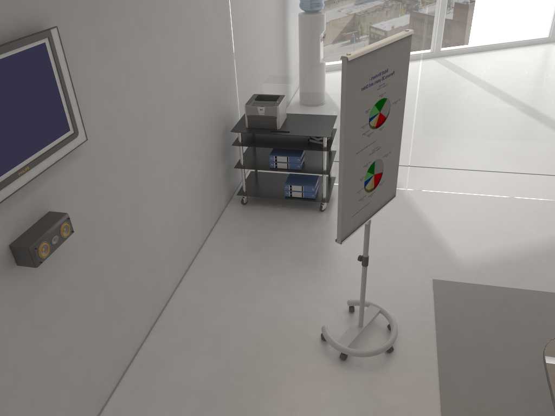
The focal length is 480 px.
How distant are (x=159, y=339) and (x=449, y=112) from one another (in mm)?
3436

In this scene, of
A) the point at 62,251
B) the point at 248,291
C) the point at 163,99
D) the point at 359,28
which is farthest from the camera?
the point at 359,28

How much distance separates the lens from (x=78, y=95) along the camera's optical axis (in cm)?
259

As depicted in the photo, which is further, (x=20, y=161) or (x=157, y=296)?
(x=157, y=296)

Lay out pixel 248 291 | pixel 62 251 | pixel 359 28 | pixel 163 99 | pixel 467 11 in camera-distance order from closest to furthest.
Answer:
pixel 62 251 → pixel 163 99 → pixel 248 291 → pixel 467 11 → pixel 359 28

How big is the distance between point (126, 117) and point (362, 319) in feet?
6.93

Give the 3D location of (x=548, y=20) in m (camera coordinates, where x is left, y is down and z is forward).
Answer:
(-2.35, -1.63, 4.17)

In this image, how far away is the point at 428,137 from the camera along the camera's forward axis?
495 centimetres

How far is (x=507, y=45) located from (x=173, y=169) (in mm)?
3173

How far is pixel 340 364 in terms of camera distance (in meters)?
3.31

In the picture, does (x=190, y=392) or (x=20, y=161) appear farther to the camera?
(x=190, y=392)

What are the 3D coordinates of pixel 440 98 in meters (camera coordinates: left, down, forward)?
(-1.60, -1.08, 4.72)

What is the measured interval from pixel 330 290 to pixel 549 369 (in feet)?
6.08

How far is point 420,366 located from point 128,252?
2.13 metres

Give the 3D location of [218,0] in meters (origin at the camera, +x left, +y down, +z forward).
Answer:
(0.55, -1.92, 4.46)

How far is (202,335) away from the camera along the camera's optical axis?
359 centimetres

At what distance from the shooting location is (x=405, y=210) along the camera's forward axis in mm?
4944

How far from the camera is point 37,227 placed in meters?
2.31

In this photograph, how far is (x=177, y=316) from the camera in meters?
3.78

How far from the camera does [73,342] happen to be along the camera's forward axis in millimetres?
2732

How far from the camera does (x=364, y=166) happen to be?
2690 mm

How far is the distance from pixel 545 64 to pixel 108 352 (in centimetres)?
435

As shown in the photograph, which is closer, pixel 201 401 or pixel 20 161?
pixel 20 161
